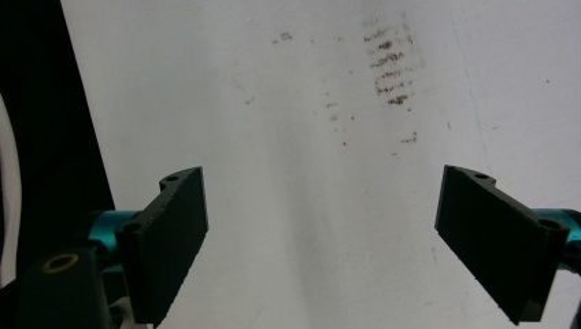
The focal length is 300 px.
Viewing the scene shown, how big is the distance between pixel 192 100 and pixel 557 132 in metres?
0.301

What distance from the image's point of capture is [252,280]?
23.5 centimetres

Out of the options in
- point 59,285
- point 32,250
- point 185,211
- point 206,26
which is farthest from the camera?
point 32,250

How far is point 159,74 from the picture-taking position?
231mm

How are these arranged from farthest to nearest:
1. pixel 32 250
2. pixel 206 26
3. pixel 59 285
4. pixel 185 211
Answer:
1. pixel 32 250
2. pixel 206 26
3. pixel 185 211
4. pixel 59 285

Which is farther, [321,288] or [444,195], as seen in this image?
[321,288]

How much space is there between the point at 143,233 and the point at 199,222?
3.6 cm

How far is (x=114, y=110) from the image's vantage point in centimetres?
23.0

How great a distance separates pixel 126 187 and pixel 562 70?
0.366 m

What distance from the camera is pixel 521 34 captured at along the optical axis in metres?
0.243

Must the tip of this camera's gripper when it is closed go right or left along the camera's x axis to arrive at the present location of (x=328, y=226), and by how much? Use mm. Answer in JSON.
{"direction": "right", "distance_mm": 22}

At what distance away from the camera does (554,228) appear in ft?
0.206

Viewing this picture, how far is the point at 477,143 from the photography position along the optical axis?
0.244 metres

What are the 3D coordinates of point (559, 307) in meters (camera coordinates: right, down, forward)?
(0.224, 0.119, 0.247)

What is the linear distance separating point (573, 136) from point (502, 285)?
10.20 inches

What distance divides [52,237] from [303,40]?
306 mm

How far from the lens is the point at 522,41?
0.244 metres

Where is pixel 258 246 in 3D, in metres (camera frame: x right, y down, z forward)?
(-0.025, 0.065, 0.235)

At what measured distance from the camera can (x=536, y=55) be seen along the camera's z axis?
0.244 m

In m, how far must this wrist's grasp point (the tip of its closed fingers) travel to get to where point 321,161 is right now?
0.126

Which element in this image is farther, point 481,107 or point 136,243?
point 481,107

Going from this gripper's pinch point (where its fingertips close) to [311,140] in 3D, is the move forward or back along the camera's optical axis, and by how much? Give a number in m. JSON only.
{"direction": "forward", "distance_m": 0.124}

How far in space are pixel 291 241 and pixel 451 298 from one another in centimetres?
14.0

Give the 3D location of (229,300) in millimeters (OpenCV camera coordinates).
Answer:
(-48, 108, 234)

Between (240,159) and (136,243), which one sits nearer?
(136,243)

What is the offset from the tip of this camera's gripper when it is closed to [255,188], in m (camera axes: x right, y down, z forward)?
(-0.036, 0.013, 0.122)

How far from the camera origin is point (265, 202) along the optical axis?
235 millimetres
